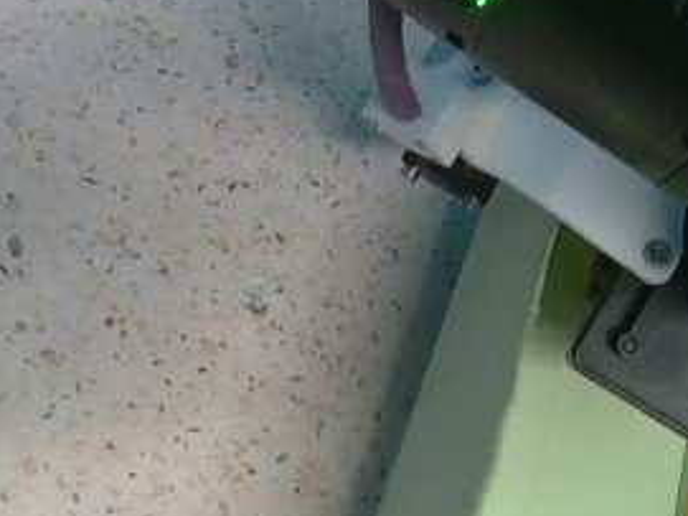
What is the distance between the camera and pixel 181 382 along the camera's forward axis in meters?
0.248

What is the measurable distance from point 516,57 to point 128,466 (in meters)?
0.142

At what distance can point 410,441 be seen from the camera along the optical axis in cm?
26.1

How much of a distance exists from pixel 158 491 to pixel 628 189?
128mm

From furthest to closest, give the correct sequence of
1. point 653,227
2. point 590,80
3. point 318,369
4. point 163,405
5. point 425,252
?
point 425,252 > point 318,369 > point 163,405 > point 653,227 > point 590,80

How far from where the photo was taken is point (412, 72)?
0.773ft

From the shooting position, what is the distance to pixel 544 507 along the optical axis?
285 millimetres

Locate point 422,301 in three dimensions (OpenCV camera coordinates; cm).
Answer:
(2.2, 1.2, 28.8)

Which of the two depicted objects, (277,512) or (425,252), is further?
(425,252)

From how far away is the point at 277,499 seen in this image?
9.87 inches

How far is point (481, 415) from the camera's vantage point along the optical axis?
22.4 cm

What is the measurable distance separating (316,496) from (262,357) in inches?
1.47

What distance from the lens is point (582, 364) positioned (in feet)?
0.756

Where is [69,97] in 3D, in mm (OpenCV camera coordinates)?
(-73, -42, 257)

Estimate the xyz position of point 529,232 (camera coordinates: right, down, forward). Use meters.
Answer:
(0.046, -0.007, 0.251)

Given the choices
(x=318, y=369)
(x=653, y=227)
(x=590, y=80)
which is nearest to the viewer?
(x=590, y=80)

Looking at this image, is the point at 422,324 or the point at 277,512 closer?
the point at 277,512

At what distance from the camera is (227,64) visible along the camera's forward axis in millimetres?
283

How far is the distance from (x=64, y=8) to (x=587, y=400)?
189mm

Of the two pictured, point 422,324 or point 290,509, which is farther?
point 422,324

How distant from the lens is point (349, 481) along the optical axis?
0.856ft

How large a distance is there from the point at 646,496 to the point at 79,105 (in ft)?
0.648

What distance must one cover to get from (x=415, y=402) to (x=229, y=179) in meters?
0.079
